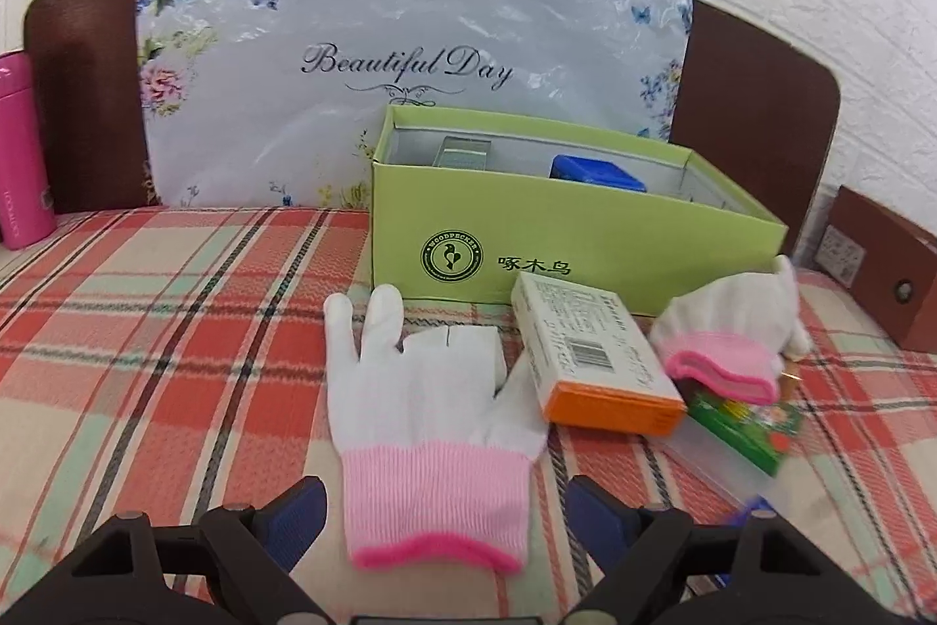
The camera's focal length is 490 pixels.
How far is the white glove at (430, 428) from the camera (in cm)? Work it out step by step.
True size ≈ 9.7 cm
Edge pixels: (332, 432), (545, 424)
Apparent size = √((545 − 332)² + (432 − 424)²) = 213 px
Distance from the camera = focal length × true size / apparent size = 490 × 9.7 / 213 = 22.3 cm
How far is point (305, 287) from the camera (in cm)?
29.5
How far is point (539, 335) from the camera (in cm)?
23.5
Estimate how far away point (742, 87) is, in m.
0.340
